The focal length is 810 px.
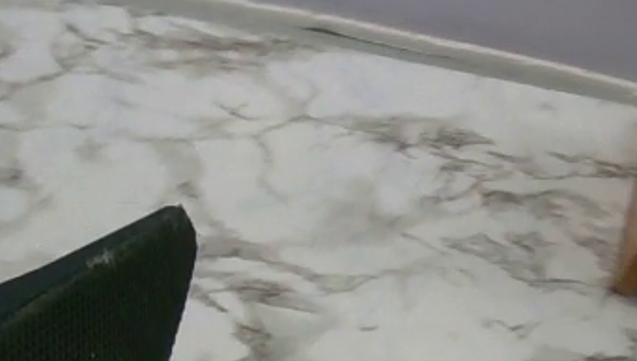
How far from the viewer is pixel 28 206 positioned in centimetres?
45.2

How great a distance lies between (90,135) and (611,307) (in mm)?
318

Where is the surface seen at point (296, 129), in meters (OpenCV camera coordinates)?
(-0.012, -0.032, 0.522)

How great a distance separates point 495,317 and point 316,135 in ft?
0.532

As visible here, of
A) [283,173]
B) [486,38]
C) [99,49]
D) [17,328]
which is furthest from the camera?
[486,38]

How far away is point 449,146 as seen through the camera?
0.534 metres

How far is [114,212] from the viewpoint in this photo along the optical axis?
0.458 meters

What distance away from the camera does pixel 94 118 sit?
502 mm

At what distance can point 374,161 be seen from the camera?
0.514 metres

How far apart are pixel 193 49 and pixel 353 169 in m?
0.143

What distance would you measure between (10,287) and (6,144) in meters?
0.390

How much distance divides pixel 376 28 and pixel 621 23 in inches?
7.58

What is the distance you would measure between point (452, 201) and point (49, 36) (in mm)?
275

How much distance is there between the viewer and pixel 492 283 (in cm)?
46.2

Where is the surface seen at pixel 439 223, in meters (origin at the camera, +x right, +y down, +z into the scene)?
(0.074, 0.026, 0.488)

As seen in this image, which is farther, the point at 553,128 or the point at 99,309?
the point at 553,128

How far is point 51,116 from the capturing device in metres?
0.497

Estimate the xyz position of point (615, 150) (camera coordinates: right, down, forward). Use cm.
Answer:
(21.5, -2.1, 56.1)

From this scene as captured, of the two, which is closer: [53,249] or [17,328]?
[17,328]

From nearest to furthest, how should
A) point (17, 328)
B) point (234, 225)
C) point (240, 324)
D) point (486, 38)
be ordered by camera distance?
point (17, 328) < point (240, 324) < point (234, 225) < point (486, 38)

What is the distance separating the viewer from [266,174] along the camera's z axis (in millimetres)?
492

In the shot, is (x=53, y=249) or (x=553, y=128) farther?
(x=553, y=128)

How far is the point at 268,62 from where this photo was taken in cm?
56.3
